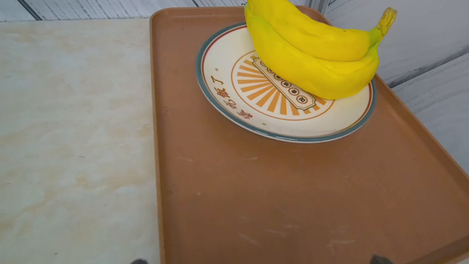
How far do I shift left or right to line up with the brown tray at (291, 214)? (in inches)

0.7in right.

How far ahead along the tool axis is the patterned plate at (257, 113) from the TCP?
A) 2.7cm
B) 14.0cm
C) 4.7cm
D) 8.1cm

B)

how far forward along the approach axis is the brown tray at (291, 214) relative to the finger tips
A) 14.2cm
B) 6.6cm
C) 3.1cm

B)

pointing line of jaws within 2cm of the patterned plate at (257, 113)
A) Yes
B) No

A)

